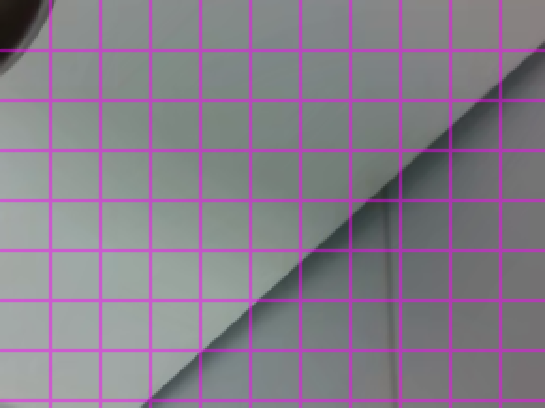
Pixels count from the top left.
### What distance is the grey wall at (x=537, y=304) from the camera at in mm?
339

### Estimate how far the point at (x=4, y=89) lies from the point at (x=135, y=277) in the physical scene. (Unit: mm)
178

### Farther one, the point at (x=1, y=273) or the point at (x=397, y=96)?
point at (x=1, y=273)

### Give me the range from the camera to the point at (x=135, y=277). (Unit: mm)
564

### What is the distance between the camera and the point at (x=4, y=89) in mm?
440

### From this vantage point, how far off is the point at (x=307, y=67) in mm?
419

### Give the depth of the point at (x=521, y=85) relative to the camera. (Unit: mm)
418

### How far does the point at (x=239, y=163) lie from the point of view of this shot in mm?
475

